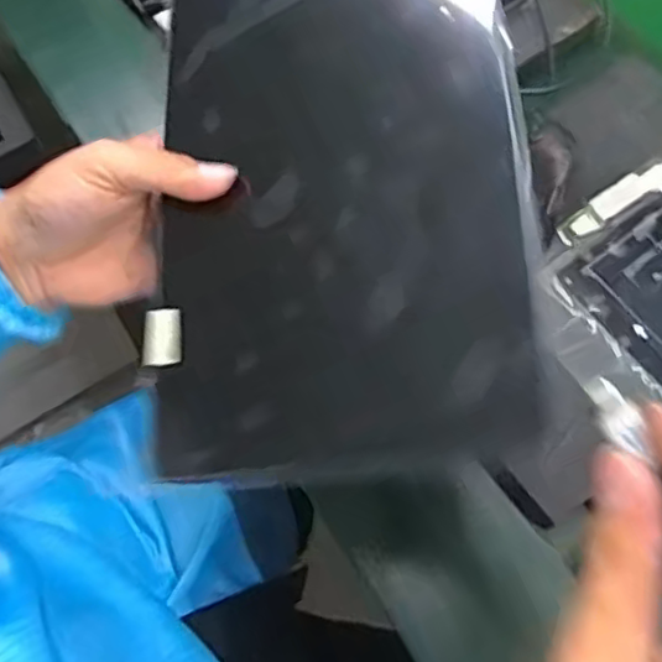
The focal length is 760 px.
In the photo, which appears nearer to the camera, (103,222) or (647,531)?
(647,531)

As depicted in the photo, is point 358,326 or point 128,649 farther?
point 128,649

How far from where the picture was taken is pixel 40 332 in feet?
1.351

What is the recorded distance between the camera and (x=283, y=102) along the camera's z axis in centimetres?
34.8

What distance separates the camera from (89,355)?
1.058 meters

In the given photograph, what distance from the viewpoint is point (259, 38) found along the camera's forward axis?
363mm

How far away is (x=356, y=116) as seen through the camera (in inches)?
13.15

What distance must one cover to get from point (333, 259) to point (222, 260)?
2.10 inches

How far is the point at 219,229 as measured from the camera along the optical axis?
345mm

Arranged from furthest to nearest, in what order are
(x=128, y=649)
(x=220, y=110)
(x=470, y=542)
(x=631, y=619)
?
1. (x=128, y=649)
2. (x=470, y=542)
3. (x=220, y=110)
4. (x=631, y=619)

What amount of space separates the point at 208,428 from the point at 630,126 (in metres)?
0.338

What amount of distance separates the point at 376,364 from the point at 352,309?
0.025 meters

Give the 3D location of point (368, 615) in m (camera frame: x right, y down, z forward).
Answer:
(0.035, 0.252, 0.742)

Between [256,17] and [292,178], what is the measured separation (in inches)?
3.79

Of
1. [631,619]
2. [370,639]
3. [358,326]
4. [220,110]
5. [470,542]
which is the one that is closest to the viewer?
[631,619]

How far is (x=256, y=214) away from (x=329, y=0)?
0.375 ft

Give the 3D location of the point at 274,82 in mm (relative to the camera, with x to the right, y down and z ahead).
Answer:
(-27, -121, 352)

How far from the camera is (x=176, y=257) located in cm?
34.7

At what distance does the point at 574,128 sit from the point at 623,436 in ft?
0.960

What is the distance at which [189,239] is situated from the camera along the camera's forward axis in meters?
0.349

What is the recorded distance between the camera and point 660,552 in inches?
8.73

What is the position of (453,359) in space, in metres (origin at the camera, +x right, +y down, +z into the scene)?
(0.046, 0.008, 0.291)

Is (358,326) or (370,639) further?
(370,639)
